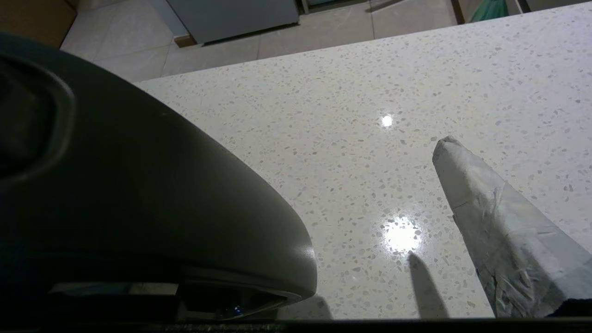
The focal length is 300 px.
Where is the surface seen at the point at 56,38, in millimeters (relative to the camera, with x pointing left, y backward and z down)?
(1714, -2115, -934)

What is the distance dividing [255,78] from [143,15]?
2183 mm

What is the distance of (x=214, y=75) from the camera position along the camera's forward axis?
336 millimetres

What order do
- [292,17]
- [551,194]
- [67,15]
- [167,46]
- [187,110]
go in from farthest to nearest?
[67,15]
[167,46]
[292,17]
[187,110]
[551,194]

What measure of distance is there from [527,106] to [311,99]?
169mm

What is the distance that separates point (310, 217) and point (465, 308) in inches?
4.46

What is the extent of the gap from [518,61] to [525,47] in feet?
0.05

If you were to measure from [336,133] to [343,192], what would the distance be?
0.178ft

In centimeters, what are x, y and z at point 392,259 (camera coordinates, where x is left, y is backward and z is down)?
(-6.4, -19.6, 6.0)

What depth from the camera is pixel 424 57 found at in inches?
10.33

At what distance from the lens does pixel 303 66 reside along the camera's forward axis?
30.2 centimetres

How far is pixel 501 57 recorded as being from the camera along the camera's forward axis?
239 mm

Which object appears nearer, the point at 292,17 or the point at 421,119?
the point at 421,119

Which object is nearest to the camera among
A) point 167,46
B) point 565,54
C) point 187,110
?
point 565,54

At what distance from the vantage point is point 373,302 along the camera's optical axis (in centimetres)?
18.8

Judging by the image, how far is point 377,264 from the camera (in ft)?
0.65

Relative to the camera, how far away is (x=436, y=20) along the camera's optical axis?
133.8cm

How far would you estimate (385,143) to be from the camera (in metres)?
0.23

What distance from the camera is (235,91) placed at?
0.31m

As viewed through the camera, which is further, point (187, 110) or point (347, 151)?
point (187, 110)

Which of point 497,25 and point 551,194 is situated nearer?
point 551,194

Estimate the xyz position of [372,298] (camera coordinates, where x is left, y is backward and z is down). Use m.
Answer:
(-0.049, -0.189, 0.083)

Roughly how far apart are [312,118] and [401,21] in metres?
1.39
